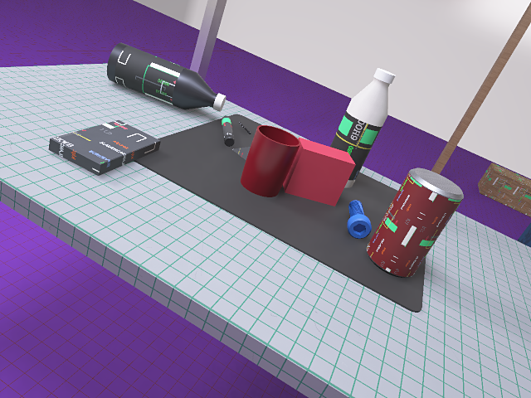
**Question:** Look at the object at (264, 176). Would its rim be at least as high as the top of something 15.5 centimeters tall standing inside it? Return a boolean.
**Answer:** False

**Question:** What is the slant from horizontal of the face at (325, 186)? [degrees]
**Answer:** About 90 degrees

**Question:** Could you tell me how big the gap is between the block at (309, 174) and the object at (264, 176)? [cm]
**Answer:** About 0.8 centimeters

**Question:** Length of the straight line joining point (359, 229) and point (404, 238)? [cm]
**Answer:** About 8.3 centimeters

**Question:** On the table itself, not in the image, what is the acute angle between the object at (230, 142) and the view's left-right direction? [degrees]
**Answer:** About 82 degrees

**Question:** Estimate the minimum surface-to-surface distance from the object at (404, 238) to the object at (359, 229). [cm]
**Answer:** About 0.9 centimeters

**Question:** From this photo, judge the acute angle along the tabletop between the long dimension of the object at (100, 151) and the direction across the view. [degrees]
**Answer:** About 70 degrees

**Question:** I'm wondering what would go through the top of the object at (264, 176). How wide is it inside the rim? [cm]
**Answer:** About 5.7 centimeters

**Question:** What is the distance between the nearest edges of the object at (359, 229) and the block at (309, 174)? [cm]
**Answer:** About 1.7 centimeters

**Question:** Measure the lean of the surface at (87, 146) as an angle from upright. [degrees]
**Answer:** About 90 degrees

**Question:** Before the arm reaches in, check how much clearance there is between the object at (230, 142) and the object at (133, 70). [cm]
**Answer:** About 1.0 centimeters

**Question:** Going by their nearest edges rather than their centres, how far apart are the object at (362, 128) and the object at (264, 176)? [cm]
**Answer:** About 12.5 centimeters

